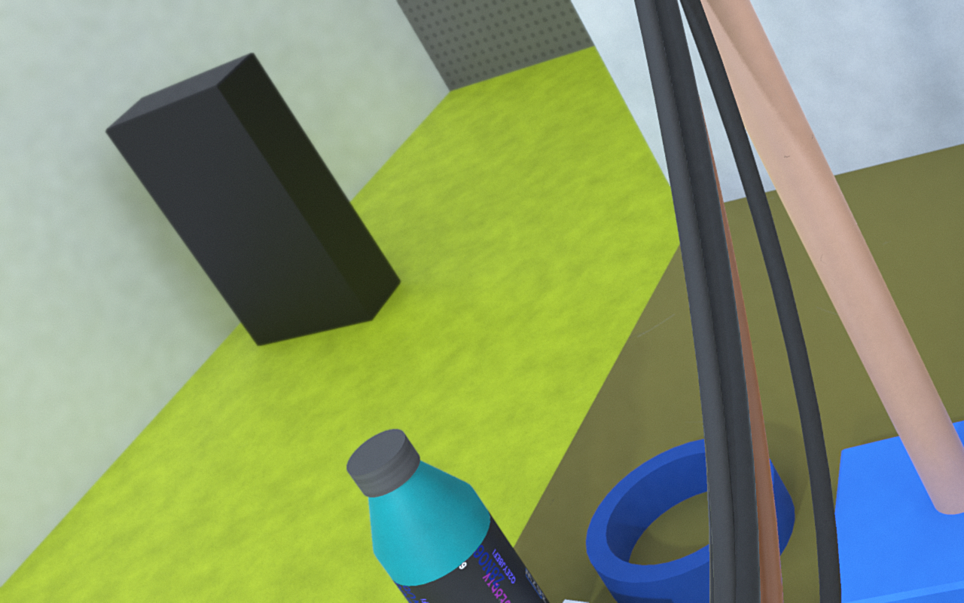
Looking through the camera, the bottle at (x=435, y=530) is about 2.1ft away.
Measured from the camera, the closer of the point at (x=242, y=105) and the point at (x=858, y=245) is the point at (x=858, y=245).
Between the point at (x=271, y=20) and the point at (x=448, y=263), the more distant from the lens is the point at (x=271, y=20).
The point at (x=338, y=392) lies at roughly 9.5ft from the camera.
In this image, the depth of the point at (x=507, y=521) is roughly 7.2ft.
The point at (x=707, y=571) sits 2.1ft from the camera.
The distance separating the bottle at (x=435, y=530) and the point at (x=338, y=392) is roughly 7.5ft.
